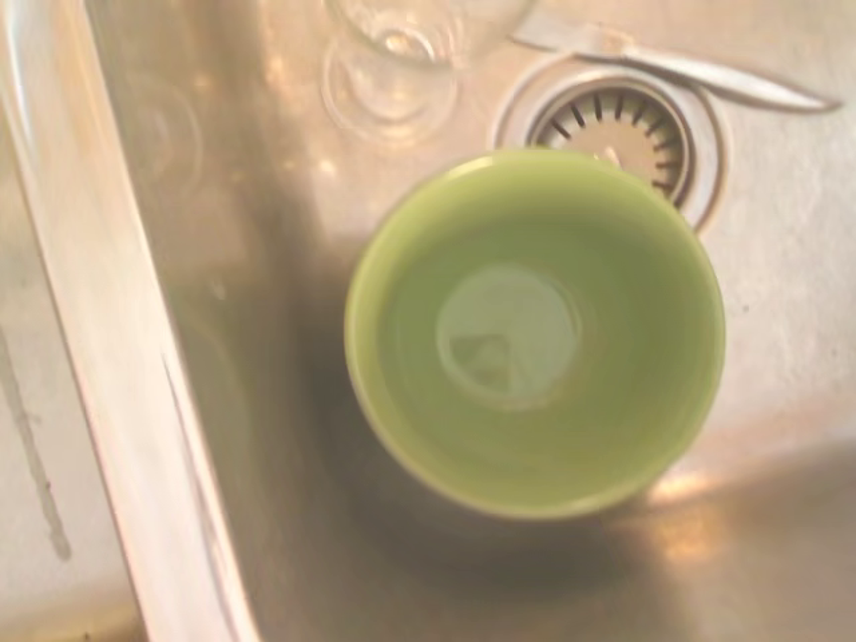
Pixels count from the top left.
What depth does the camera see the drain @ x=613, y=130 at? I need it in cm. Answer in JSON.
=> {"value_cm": 41.7}
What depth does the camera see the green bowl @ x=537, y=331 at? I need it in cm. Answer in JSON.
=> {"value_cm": 40.7}
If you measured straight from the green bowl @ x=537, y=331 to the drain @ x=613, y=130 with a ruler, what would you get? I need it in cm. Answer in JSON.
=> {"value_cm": 11.2}
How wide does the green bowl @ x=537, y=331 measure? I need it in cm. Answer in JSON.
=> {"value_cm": 16.0}
